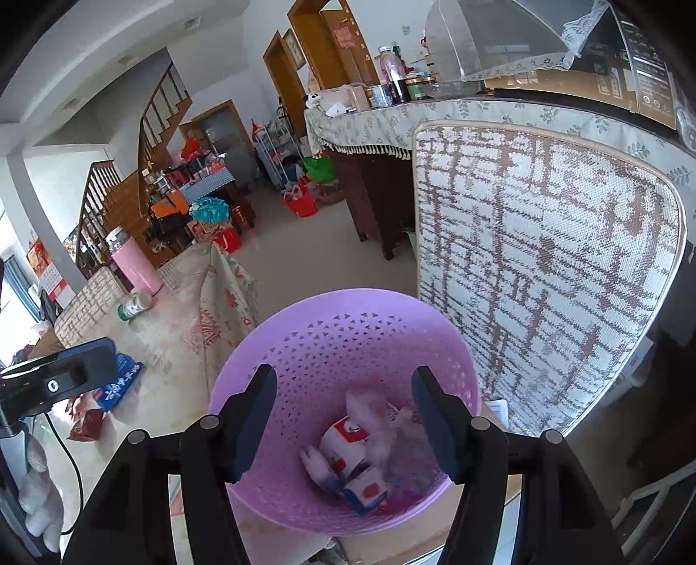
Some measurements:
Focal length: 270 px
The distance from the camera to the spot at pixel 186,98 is 309.7 centimetres.
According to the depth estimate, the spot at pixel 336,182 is 273.9 centimetres from the camera.
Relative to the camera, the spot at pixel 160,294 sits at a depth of 50.2 centimetres.
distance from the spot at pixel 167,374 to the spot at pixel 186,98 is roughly 528.2 centimetres
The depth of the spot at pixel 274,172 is 359.0 centimetres.
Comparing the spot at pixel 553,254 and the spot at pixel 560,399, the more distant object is the spot at pixel 560,399.
